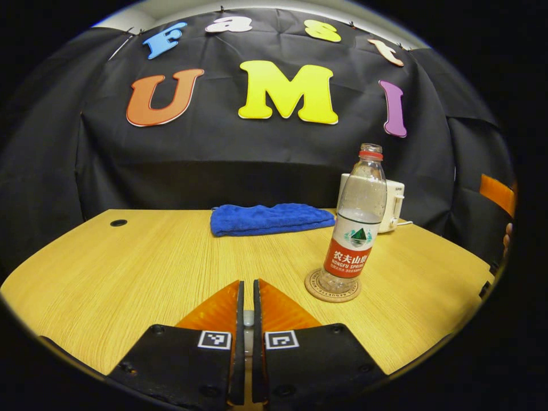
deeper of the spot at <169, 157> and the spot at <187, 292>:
the spot at <169, 157>
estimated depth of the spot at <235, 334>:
7.3 centimeters
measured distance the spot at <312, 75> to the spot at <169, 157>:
62.6 centimeters
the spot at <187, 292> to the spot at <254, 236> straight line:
24.1 centimeters
